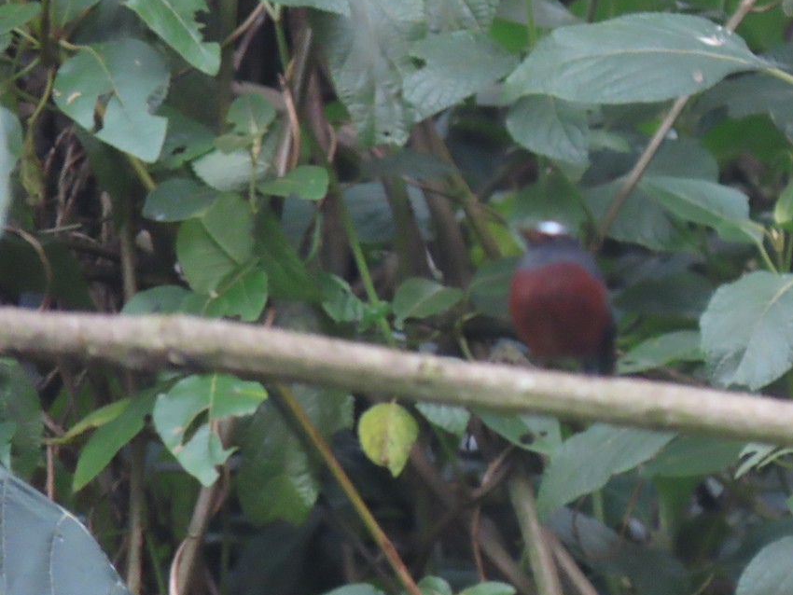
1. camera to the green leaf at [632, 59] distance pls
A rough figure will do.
about 103 cm
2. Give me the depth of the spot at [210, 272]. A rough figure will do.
about 106 cm
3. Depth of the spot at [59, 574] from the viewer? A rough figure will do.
about 93 cm
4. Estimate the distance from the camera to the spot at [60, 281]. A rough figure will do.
about 110 cm
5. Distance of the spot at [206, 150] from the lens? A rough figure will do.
about 107 cm
